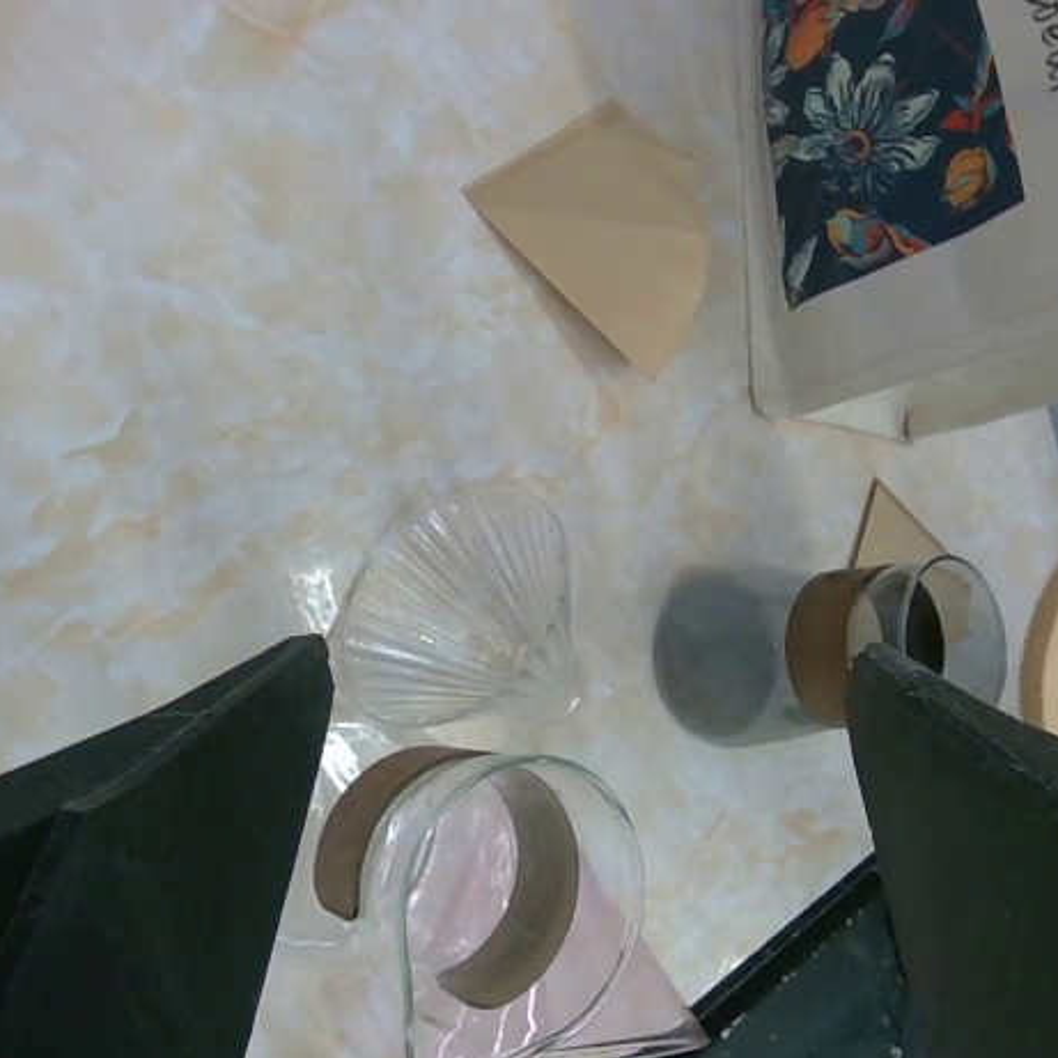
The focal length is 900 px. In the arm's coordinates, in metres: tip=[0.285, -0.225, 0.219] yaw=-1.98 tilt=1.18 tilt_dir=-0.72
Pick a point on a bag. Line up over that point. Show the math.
Bag: at (1015, 205)
Going straight down, the gripper lands at: (239, 704)
Gap right in the picture ≈ 0.264 m
Gap up in the picture ≈ 0.211 m
Picture right, in the arm's axes = (cos(yaw), sin(yaw)) = (cos(-1.98), sin(-1.98)) = (-0.398, -0.917)
Picture up, in the arm's axes = (-sin(yaw), cos(yaw)) = (0.917, -0.398)
Move = gap right × picture right + gap up × picture up = 0.264 × (-0.398, -0.917) + 0.211 × (0.917, -0.398) = (0.088, -0.326) m
New position = tip + move = (0.285, -0.225) + (0.088, -0.326) = (0.373, -0.551) m
Distance to move = √(0.088² + (-0.326)²) = 0.338 m
Lined up already (within 0.02 m)? 0.338 ≥ 0.02, so no
